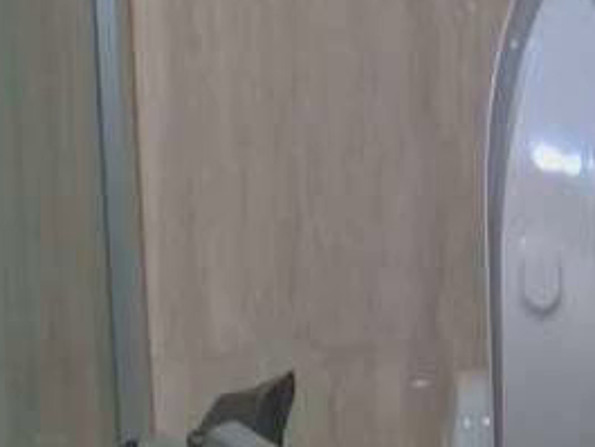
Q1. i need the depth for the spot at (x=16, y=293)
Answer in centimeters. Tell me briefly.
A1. 88.2 centimeters.

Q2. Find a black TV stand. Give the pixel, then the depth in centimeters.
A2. I can't spot any black TV stand.

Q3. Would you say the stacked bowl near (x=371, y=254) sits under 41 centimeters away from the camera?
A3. I can't answer that: there isn't a stacked bowl in the photo.

